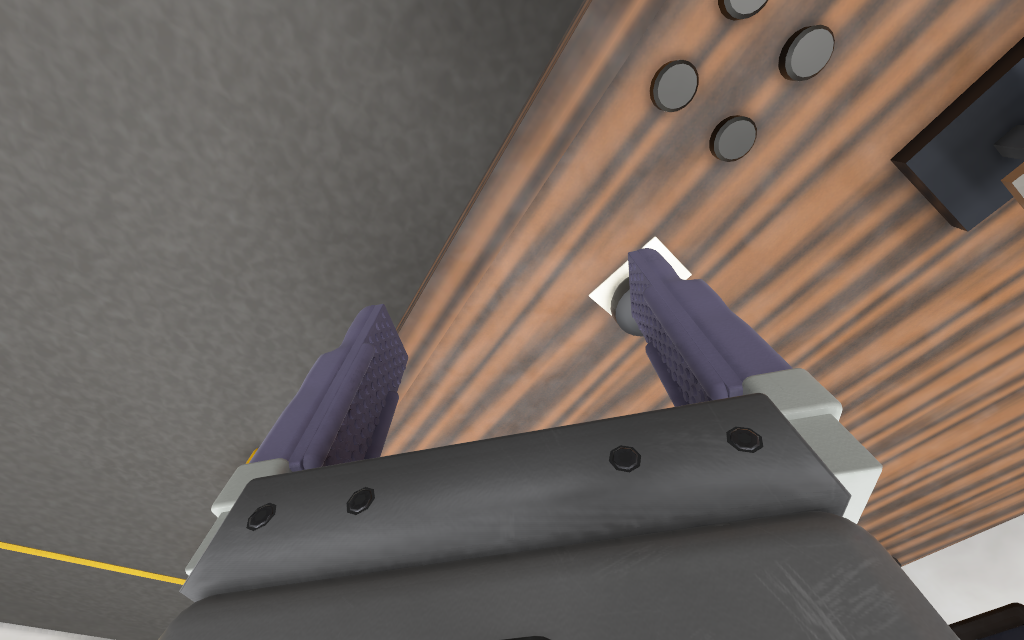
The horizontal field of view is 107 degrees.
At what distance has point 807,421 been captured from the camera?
0.225ft

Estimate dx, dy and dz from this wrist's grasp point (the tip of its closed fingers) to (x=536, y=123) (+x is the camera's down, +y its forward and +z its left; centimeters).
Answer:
(-17.8, 20.2, -2.4)

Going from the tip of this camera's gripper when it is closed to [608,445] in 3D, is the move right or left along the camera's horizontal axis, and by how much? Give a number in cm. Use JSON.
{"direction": "right", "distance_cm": 1.6}

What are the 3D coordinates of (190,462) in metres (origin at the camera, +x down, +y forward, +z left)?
(0.708, 1.899, 1.598)

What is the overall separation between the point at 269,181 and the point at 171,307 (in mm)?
681

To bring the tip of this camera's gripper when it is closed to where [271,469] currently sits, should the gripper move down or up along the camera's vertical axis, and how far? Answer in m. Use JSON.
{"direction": "down", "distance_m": 0.038}

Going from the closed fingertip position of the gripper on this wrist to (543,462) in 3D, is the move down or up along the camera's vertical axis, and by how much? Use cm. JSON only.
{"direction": "down", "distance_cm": 2.8}

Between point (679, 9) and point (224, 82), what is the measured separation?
48.91 inches

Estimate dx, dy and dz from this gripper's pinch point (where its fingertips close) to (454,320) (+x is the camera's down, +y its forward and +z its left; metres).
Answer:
(0.005, 0.325, 0.071)

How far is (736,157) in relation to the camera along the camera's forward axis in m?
0.370

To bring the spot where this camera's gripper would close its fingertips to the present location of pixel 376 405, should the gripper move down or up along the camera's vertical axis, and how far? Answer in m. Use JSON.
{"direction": "down", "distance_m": 0.033}

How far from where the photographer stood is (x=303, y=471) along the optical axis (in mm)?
71

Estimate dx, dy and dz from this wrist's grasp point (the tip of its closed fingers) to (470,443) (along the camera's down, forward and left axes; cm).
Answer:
(2.7, -8.5, 0.7)

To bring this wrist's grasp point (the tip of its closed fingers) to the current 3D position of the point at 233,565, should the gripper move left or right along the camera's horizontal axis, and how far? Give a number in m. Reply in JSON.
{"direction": "left", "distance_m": 0.041}

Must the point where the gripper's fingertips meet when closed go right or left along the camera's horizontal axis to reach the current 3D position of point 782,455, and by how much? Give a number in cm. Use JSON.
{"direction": "right", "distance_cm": 3.9}

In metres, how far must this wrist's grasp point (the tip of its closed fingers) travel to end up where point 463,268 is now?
0.290

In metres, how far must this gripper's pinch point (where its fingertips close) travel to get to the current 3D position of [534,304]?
0.317

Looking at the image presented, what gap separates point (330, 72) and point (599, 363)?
1088mm

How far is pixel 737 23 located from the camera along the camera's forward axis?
0.324 metres

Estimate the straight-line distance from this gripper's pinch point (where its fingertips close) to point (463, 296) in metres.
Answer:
0.306
